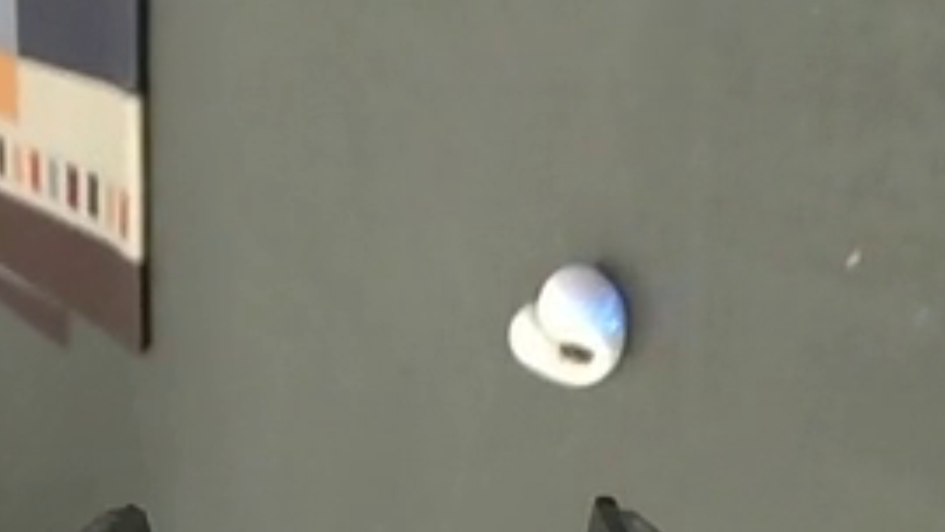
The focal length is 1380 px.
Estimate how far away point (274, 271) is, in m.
0.380
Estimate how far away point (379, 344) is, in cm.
34.9
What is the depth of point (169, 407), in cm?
44.0
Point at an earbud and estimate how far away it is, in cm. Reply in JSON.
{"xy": [565, 337], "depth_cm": 28.2}
